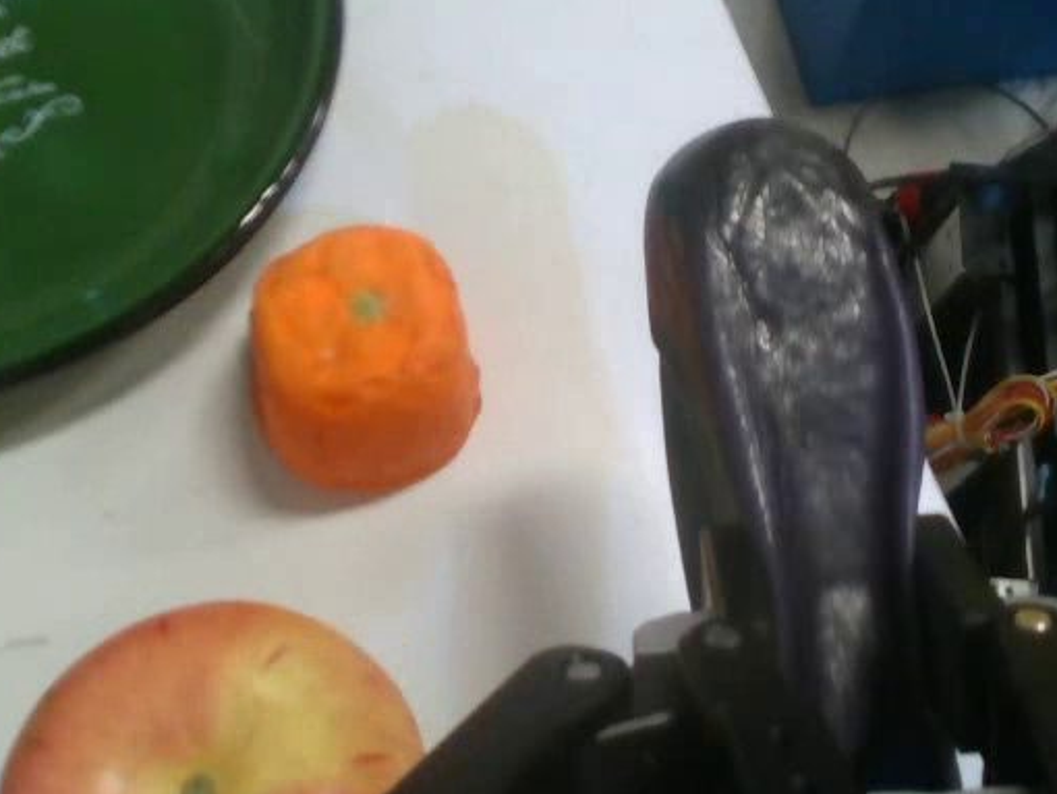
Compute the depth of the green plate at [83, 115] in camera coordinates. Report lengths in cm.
about 35.2 cm

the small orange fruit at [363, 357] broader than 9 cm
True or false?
false

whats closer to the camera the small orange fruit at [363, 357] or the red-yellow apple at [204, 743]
the red-yellow apple

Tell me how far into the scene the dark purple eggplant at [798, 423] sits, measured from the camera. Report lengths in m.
about 0.174 m

